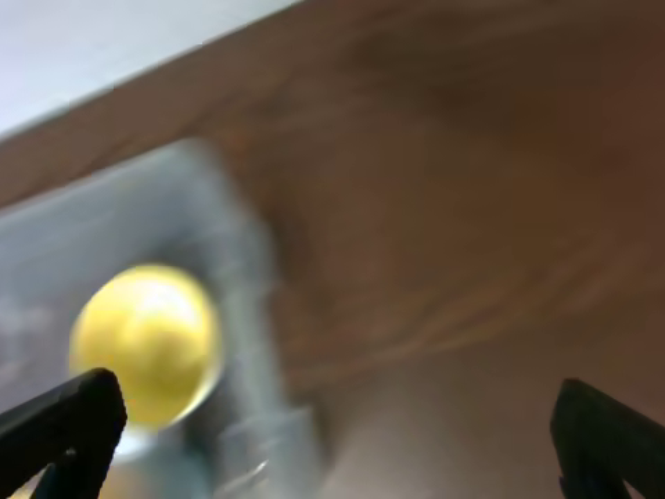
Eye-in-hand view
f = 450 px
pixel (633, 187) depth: 34.5 centimeters.
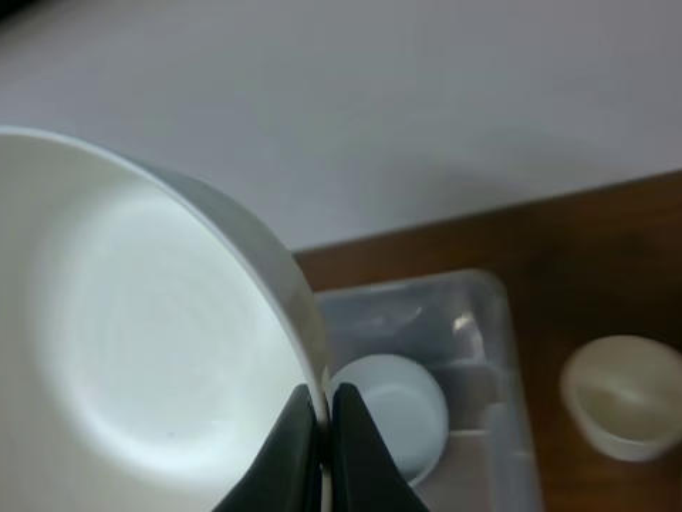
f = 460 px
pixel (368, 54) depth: 39.3 centimeters.
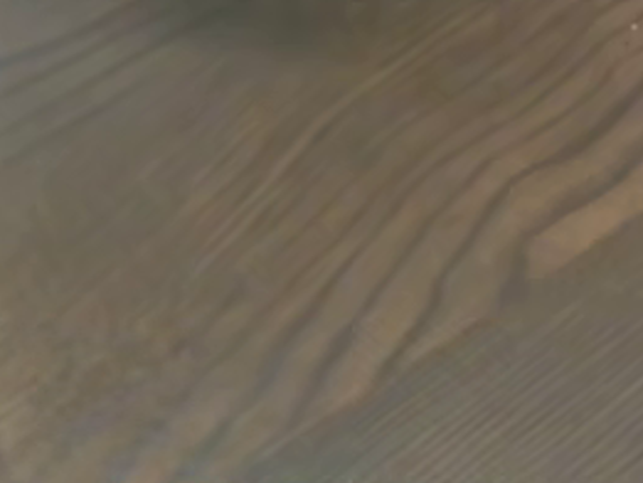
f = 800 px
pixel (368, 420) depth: 36.6 centimeters.
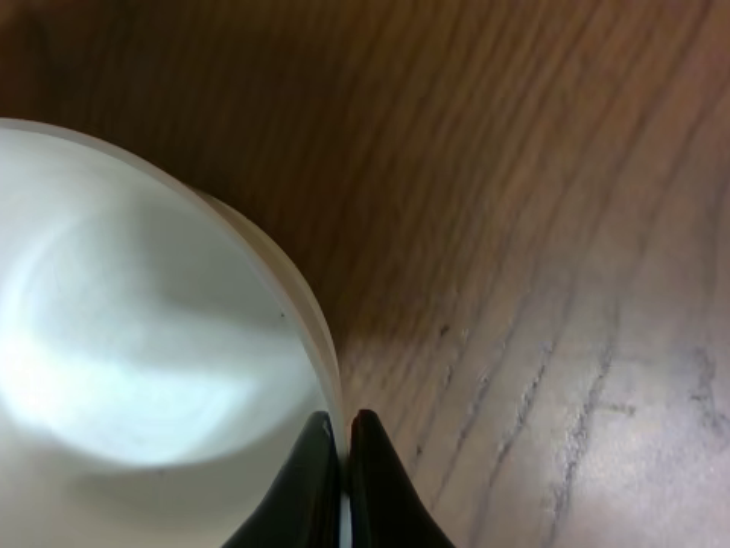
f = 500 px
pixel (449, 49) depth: 10.4 centimeters.
